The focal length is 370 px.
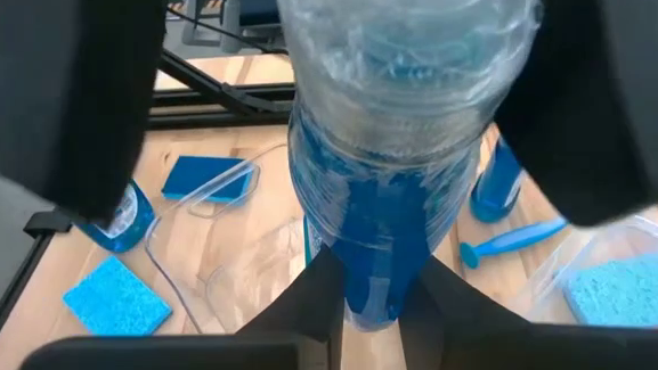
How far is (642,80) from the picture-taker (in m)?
0.043

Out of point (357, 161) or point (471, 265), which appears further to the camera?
point (471, 265)

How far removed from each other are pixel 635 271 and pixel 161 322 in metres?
0.466

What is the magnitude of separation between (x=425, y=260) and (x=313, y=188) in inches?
1.21

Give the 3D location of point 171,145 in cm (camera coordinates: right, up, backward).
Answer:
(-22.6, 5.7, -53.6)

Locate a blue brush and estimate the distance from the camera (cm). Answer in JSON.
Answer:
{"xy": [511, 238], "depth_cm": 37.5}

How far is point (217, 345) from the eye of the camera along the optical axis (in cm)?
3.4

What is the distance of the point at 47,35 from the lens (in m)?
0.036

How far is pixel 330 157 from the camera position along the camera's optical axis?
0.071 metres

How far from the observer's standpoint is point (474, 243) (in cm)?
39.5

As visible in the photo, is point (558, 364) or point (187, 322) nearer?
point (558, 364)

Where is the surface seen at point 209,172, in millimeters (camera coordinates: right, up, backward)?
(-156, 16, -486)

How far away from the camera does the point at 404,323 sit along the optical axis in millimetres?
86

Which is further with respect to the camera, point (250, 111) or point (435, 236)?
point (250, 111)

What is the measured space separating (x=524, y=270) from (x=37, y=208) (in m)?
0.613

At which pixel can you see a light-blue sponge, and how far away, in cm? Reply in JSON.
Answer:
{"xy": [624, 289], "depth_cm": 33.7}

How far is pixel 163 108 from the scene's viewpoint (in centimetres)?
57.6

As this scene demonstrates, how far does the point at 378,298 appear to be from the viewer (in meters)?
0.090

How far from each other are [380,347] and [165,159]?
378 mm
